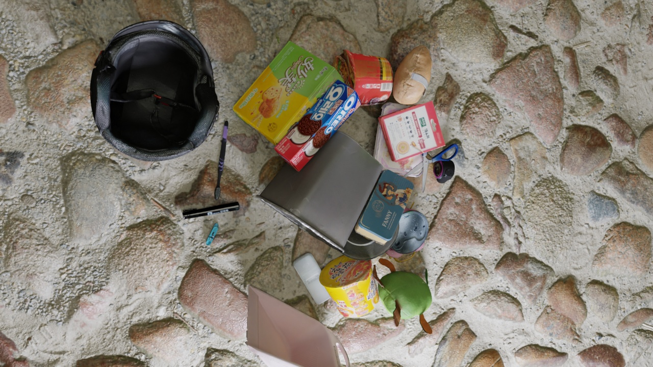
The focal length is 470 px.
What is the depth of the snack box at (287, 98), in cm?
104.6
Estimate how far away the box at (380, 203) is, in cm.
110.1
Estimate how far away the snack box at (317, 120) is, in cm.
99.7
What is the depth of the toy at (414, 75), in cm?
110.2
